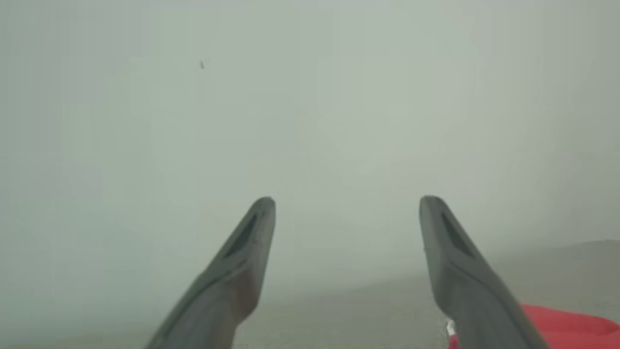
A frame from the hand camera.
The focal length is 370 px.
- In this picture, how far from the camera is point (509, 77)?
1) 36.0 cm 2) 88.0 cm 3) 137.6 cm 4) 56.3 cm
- 4
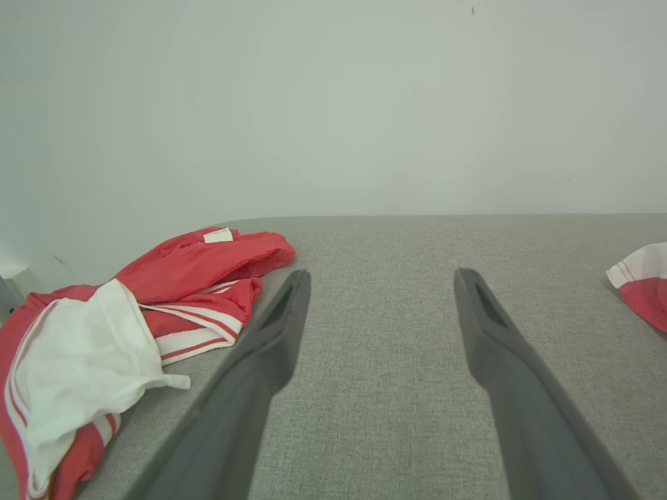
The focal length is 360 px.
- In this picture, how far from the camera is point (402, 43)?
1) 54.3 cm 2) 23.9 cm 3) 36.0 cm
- 1
